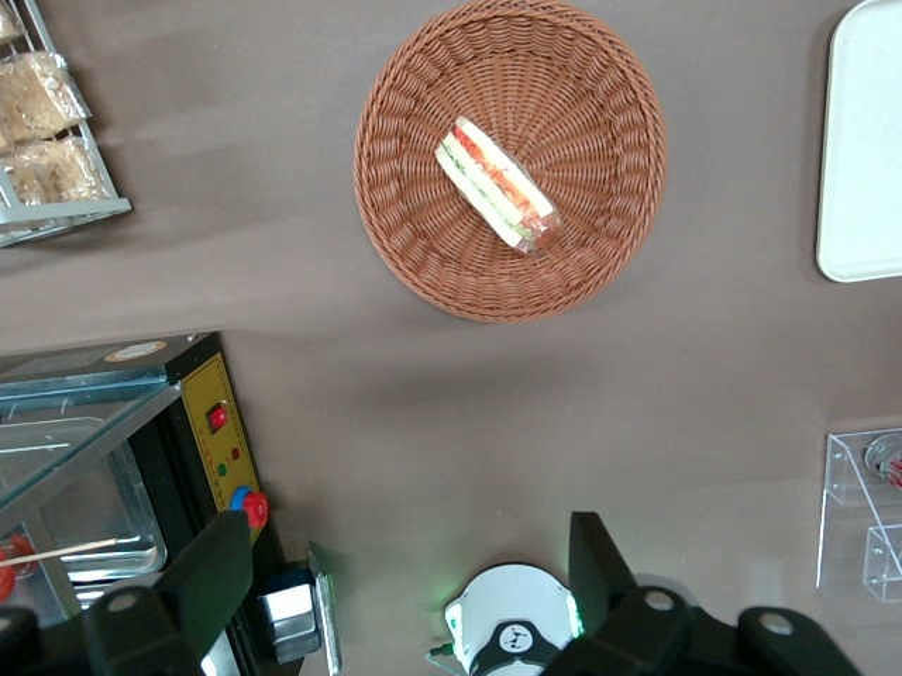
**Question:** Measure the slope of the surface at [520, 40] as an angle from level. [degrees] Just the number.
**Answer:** 62

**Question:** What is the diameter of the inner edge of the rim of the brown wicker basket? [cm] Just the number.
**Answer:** 27.6

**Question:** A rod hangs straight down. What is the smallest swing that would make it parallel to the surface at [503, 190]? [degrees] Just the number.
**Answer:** 43

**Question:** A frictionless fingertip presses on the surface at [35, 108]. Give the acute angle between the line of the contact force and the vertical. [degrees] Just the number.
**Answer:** 9

